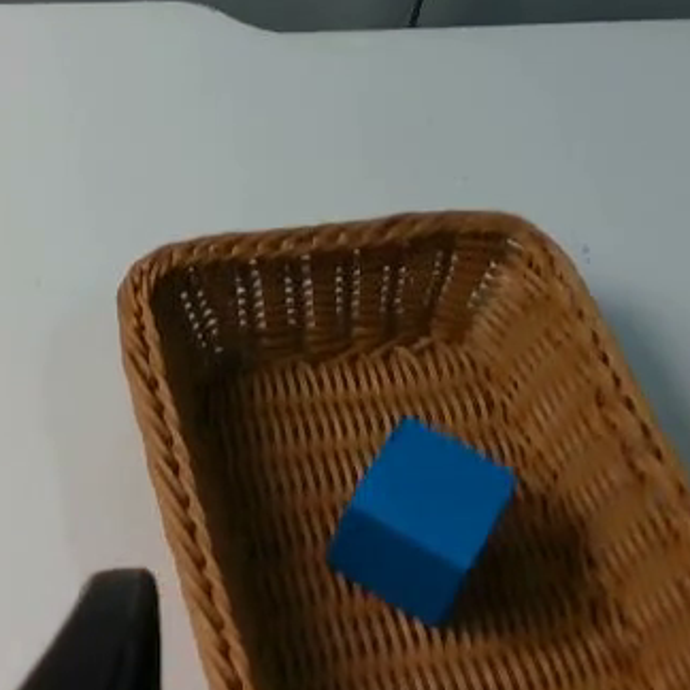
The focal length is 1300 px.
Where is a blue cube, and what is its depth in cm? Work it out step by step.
Location: (431, 497)
Edges: (378, 595), (459, 443)
Apparent size = sqrt((459 - 378)^2 + (595 - 443)^2) = 172 px
True size ≈ 6.8 cm
Distance from the camera = focal length * true size / apparent size = 1300 * 6.8 / 172 = 51.4 cm
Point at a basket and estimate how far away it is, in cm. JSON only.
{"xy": [610, 639], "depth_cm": 51.8}
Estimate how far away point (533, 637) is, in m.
0.52
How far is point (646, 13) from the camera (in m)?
0.86
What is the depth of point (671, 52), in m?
0.77
